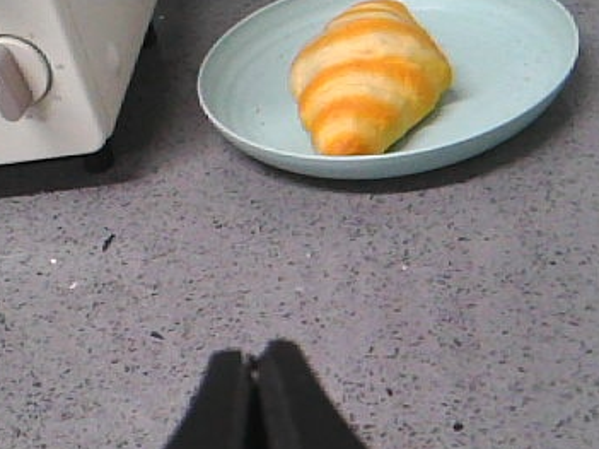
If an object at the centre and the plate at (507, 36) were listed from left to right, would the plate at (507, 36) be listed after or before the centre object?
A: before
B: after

B

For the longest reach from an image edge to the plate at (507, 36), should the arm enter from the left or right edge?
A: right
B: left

B

